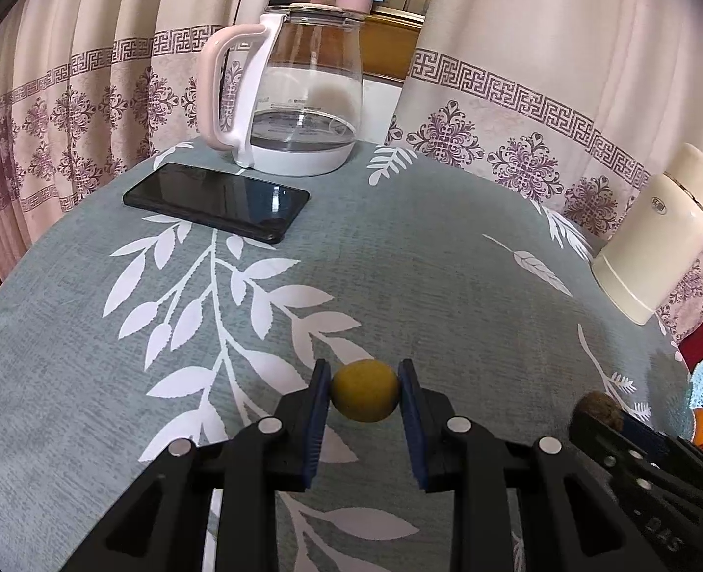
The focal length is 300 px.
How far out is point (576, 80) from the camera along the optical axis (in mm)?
296

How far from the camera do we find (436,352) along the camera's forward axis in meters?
0.17

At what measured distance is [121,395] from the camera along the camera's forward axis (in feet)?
0.37

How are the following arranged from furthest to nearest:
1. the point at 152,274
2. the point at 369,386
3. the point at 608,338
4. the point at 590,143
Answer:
the point at 590,143, the point at 608,338, the point at 152,274, the point at 369,386

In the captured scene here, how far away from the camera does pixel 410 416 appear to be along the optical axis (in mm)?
88

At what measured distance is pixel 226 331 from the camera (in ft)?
0.52

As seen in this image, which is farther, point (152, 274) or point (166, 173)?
point (166, 173)

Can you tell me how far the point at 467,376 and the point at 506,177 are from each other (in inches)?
16.94

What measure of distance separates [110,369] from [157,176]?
0.681ft

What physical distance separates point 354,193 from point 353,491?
25.9 cm

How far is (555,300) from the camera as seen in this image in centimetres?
23.7

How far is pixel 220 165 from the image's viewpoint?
290mm

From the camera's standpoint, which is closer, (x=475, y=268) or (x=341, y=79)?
(x=475, y=268)

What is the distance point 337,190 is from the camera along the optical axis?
293mm

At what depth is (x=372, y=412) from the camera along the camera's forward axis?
0.357 ft

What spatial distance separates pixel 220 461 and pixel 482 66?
1.755 ft

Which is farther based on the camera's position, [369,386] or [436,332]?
[436,332]

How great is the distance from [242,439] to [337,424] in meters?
0.07

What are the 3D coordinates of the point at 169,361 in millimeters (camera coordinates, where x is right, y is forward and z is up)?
(-96, 135, -39)

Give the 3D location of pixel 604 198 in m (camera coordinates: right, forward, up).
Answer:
(0.497, 0.423, 0.178)

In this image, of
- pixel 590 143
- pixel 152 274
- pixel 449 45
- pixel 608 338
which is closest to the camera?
pixel 152 274

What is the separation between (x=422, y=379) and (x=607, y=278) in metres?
0.33

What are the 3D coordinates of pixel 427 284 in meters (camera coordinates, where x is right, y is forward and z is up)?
(0.056, 0.217, 0.002)
